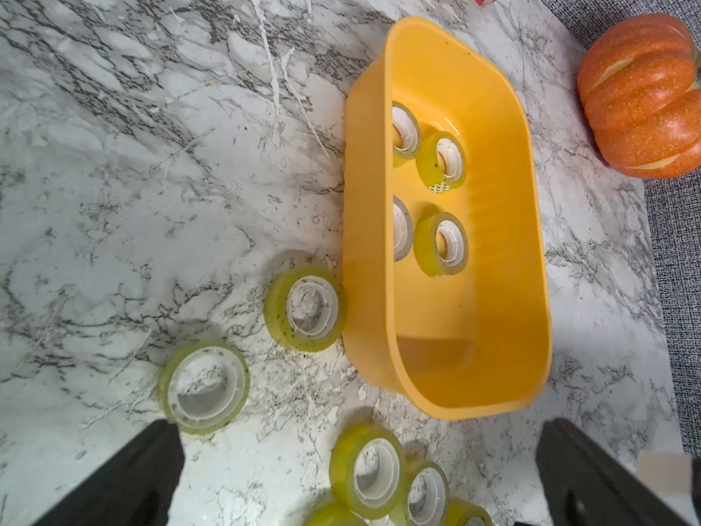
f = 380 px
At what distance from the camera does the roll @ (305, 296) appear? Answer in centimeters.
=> 23.3 centimeters.
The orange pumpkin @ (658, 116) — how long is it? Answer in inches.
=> 8.0 inches.
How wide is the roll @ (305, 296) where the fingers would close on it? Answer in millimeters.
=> 48 millimeters.
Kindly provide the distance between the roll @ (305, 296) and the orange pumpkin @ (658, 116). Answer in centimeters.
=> 49.4 centimeters.
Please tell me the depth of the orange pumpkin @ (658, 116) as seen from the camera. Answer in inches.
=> 18.3 inches.
